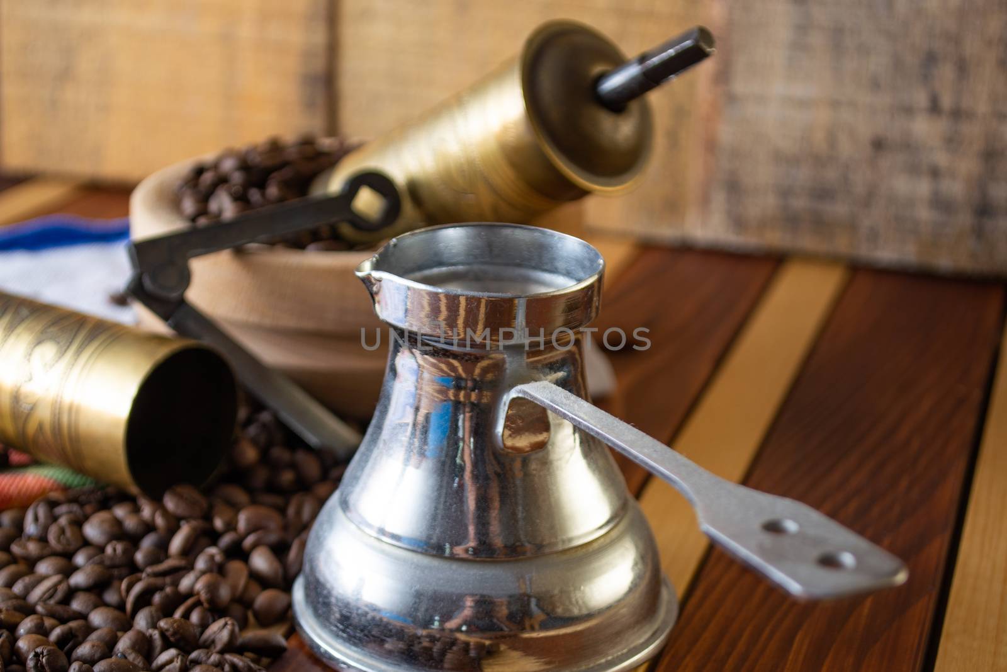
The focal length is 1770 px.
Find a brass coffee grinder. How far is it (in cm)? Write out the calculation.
Pixel: (527, 133)
Edge pixels: (340, 227), (711, 51)
Size in the image = √((711 − 340)² + (227 − 51)²) = 411 px
True size ≈ 14.0 cm
Distance from the camera = focal length × true size ÷ size in the image = 1770 × 14.0 ÷ 411 = 60.3 cm
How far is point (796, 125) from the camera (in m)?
0.818
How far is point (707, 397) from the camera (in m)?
0.671
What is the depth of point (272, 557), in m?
0.550
